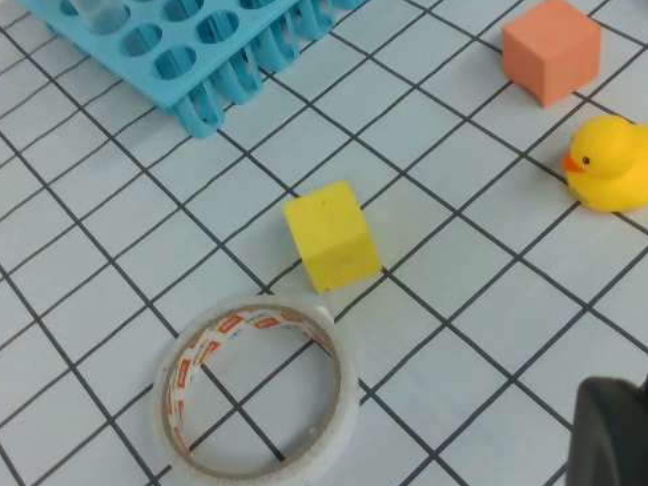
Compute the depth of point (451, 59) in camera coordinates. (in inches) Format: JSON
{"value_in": 18.5}

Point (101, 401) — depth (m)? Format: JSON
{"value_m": 0.388}

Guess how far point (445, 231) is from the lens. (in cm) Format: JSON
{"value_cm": 40.2}

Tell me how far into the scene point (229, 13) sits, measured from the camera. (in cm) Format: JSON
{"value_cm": 46.0}

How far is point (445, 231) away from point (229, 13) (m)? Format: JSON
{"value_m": 0.178}

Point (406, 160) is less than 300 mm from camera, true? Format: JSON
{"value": false}

